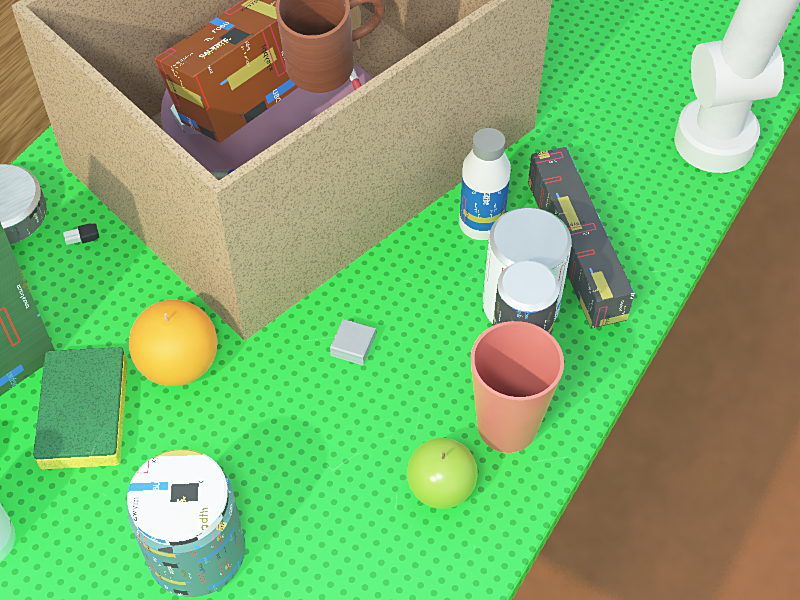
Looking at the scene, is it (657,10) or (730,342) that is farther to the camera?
(730,342)

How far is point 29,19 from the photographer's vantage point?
1.110 metres

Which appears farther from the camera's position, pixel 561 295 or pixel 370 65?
pixel 370 65

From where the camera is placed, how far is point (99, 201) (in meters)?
1.273

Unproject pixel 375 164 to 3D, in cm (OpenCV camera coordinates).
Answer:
(-2.3, -12.5, 114.3)

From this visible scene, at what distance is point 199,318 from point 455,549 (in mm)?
306

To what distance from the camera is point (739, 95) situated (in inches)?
47.64

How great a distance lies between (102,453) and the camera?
3.544 ft

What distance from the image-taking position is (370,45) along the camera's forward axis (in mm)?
1399

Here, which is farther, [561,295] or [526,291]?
[561,295]

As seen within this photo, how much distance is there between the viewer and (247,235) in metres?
1.065

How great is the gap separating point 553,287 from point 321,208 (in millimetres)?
227

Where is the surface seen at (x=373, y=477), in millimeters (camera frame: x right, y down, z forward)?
(-23, 157, 1095)

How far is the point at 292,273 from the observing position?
1.160 metres

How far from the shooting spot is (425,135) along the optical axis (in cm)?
117.5

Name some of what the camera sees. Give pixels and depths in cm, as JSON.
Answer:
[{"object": "cup", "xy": [514, 373], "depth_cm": 110.3}]

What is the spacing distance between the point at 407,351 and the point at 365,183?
16.3 centimetres

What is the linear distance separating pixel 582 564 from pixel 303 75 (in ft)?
3.297
